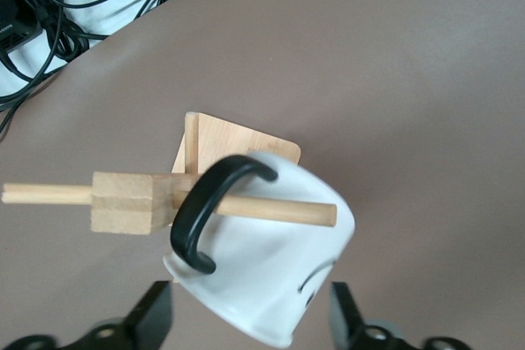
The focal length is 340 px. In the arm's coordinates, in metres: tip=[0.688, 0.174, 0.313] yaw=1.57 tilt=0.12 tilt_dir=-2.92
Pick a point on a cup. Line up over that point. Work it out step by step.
Cup: at (270, 270)
Going straight down, the gripper lands at: (254, 292)
Offset right in the picture ~ 0.009 m
Offset up in the picture ~ 0.012 m
Picture right, in the arm's axes = (cos(yaw), sin(yaw)) = (cos(1.57), sin(1.57)) = (0.001, 1.000)
Picture up, in the arm's axes = (-sin(yaw), cos(yaw)) = (-1.000, 0.001)
Move = offset right * picture right + offset up * picture up = 0.009 * (0.001, 1.000) + 0.012 * (-1.000, 0.001) = (-0.012, 0.009) m
Target = tip + move = (0.688, 0.174) + (-0.012, 0.009) = (0.676, 0.183) m
Length of the move = sqrt((-0.012)**2 + 0.009**2) = 0.015 m
Lined up before the move (within 0.02 m)? 0.015 < 0.02, so yes
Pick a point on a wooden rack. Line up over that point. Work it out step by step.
Wooden rack: at (127, 199)
Going straight down, the gripper lands at: (254, 292)
Offset right in the picture ~ -0.045 m
Offset up in the picture ~ 0.054 m
Picture right, in the arm's axes = (cos(yaw), sin(yaw)) = (cos(1.57), sin(1.57)) = (0.001, 1.000)
Picture up, in the arm's axes = (-sin(yaw), cos(yaw)) = (-1.000, 0.001)
Move = offset right * picture right + offset up * picture up = -0.045 * (0.001, 1.000) + 0.054 * (-1.000, 0.001) = (-0.054, -0.045) m
Target = tip + move = (0.688, 0.174) + (-0.054, -0.045) = (0.634, 0.129) m
Length of the move = sqrt((-0.054)**2 + (-0.045)**2) = 0.070 m
Lined up before the move (within 0.02 m)? 0.070 >= 0.02, so no
